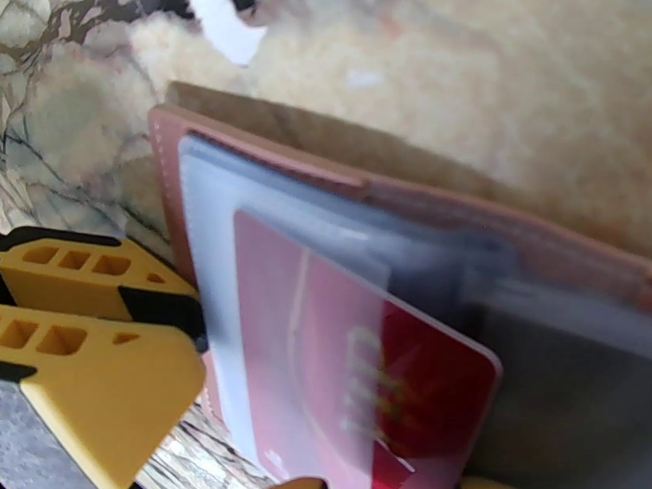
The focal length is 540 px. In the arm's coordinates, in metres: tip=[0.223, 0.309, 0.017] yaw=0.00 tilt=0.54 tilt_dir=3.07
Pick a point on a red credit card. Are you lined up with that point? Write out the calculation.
Red credit card: at (380, 369)
Going straight down, the gripper lands at: (407, 454)
Error right in the picture ≈ -0.007 m
Error up in the picture ≈ 0.019 m
Picture right, in the arm's axes = (cos(yaw), sin(yaw)) = (cos(0.00), sin(0.00)) = (1.000, 0.000)
Picture up, in the arm's axes = (-sin(yaw), cos(yaw)) = (0.000, 1.000)
Move = error right * picture right + error up * picture up = -0.007 * (1.000, 0.000) + 0.019 * (0.000, 1.000) = (-0.007, 0.019) m
New position = tip + move = (0.223, 0.309) + (-0.007, 0.019) = (0.216, 0.328) m
Length of the move = sqrt((-0.007)^2 + 0.019^2) = 0.02025 m
Lined up (within 0.02 m)? 0.02025 >= 0.02, so no
